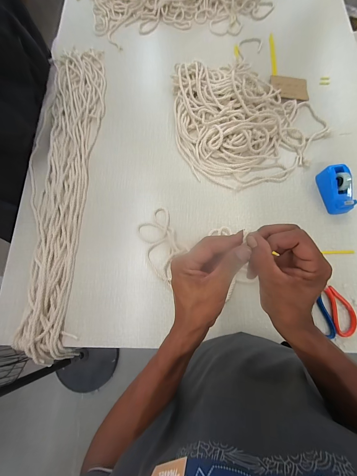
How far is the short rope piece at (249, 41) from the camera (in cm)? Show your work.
Opposite edges: (239, 42), (261, 47)
Actual size: about 7.5 cm
Size in pixels = sqrt((261 - 239)^2 + (47 - 42)^2) = 23 px
Focal length: about 220 px
Distance = focal length * actual size / size in pixels = 220 * 7.5 / 23 = 71.7 cm
